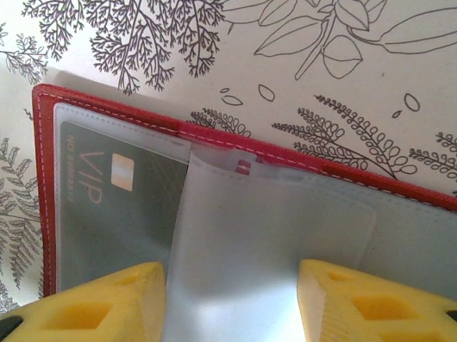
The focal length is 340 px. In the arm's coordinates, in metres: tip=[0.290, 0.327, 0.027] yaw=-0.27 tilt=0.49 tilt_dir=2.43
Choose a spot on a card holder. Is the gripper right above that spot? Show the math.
Card holder: pixel (44, 183)
Going straight down, the gripper lands at: (236, 270)
Gap right in the picture ≈ -0.082 m
Gap up in the picture ≈ 0.014 m
Picture right, in the arm's axes = (cos(yaw), sin(yaw)) = (cos(-0.27), sin(-0.27)) = (0.964, -0.267)
Picture up, in the arm's axes = (-sin(yaw), cos(yaw)) = (0.267, 0.964)
Move = gap right * picture right + gap up * picture up = -0.082 * (0.964, -0.267) + 0.014 * (0.267, 0.964) = (-0.075, 0.035) m
Goal = tip + move = (0.290, 0.327) + (-0.075, 0.035) = (0.215, 0.362) m
Distance to move = sqrt((-0.075)^2 + 0.035^2) = 0.083 m
Lined up (within 0.02 m)? 0.083 >= 0.02, so no
